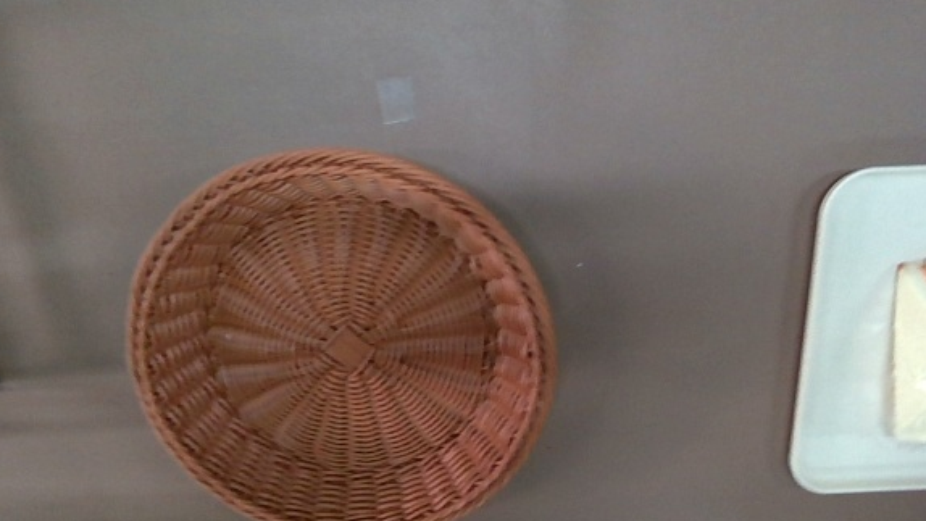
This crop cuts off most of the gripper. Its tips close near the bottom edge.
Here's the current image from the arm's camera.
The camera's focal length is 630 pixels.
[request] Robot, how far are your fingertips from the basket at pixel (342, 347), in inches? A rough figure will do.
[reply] My estimate: 13 inches.
